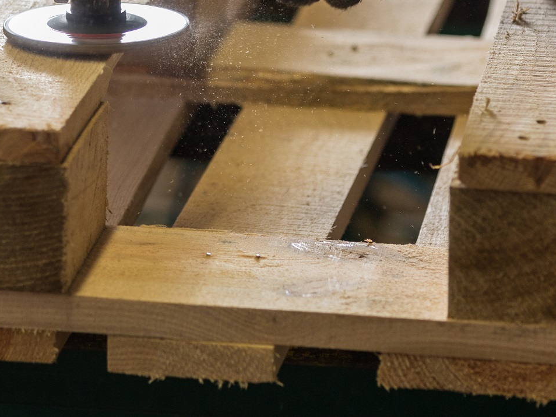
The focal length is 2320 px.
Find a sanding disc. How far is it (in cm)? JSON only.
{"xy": [92, 43], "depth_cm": 152.9}
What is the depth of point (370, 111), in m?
1.776
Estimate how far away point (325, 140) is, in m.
1.729
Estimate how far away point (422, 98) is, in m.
1.770
